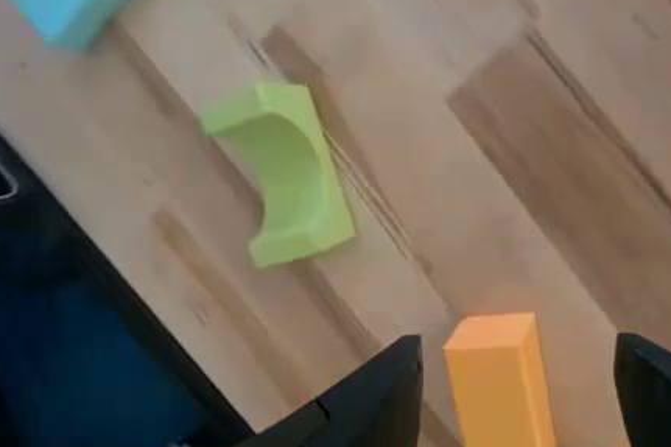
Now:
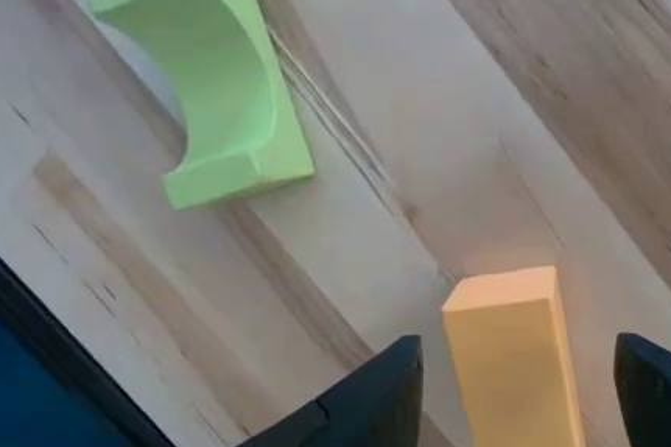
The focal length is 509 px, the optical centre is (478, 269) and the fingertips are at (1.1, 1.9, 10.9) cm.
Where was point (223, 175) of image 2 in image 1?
[290, 245]
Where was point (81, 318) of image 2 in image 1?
[184, 330]
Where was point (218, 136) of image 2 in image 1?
[287, 212]
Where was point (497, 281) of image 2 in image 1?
[489, 321]
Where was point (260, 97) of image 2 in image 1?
[317, 186]
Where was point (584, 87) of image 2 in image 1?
[554, 181]
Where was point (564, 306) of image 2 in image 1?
[540, 342]
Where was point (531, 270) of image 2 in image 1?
[516, 314]
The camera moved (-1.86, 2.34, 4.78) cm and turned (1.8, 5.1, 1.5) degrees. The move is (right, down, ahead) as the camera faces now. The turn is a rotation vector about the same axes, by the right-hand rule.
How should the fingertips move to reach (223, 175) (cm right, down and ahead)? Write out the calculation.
In image 1: (290, 245)
Lens distortion: small
Corrected for the turn = (290, 245) rotated by (-1.8, -5.1, -1.5) degrees = (236, 266)
Parallax in y = 266 - 175 = 91 px
Pixels from centre = 266 - 269 = -3 px
Depth = (focal length * move down - pixels from centre * move ahead) / parallax = (509 * 2.34 - (-3) * 4.78) / 91 = (1191.06 - (-14.34)) / 91 = 1205.4 / 91 = 13.2 cm
Right of the camera = (x - centre x) * depth / focal length = (223 - 478) * 13.2 / 509 = -6.6 cm
Down from the camera = (y - centre y) * depth / focal length = (175 - 269) * 13.2 / 509 = -2.4 cm
Offset = (right, down, depth) - fingertips = (-6.6, -2.4, 13.2) - (1.1, 1.9, 10.9) = (-7.7, -4.3, 2.3) cm
Would closing now pinch that exact spot? no
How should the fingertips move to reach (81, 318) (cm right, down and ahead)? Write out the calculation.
In image 1: (184, 330)
Lens distortion: small
Corrected for the turn = (184, 330) rotated by (-1.8, -5.1, -1.5) degrees = (121, 359)
Parallax in y = 359 - 318 = 41 px
Pixels from centre = 359 - 269 = 90 px
Depth = (focal length * move down - pixels from centre * move ahead) / parallax = (509 * 2.34 - 90 * 4.78) / 41 = (1191.06 - 430.2) / 41 = 760.86 / 41 = 18.6 cm
Right of the camera ~ -14.7 cm
Down from the camera ~ 1.8 cm
Offset = (right, down, depth) - fingertips = (-14.7, 1.8, 18.6) - (1.1, 1.9, 10.9) = (-15.8, -0.1, 7.7) cm
Would closing now pinch that exact spot? no
